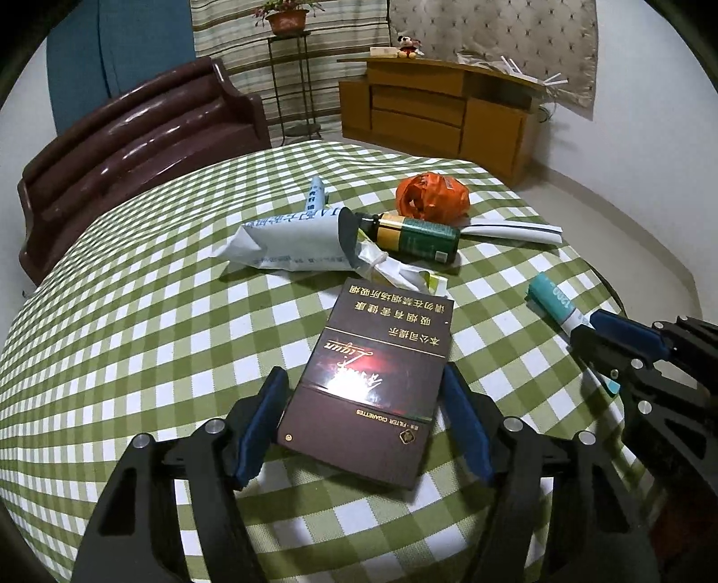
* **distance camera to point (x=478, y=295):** 152 mm.
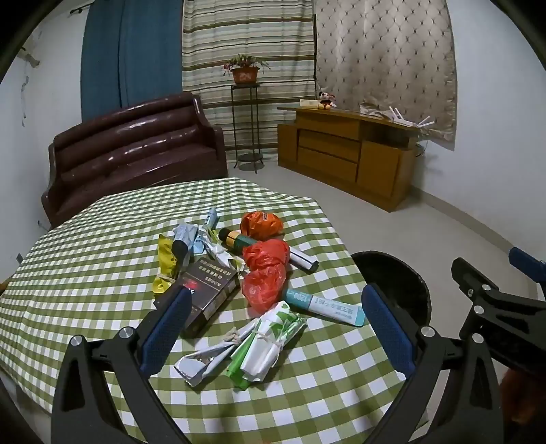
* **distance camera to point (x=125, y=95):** 1433 mm.
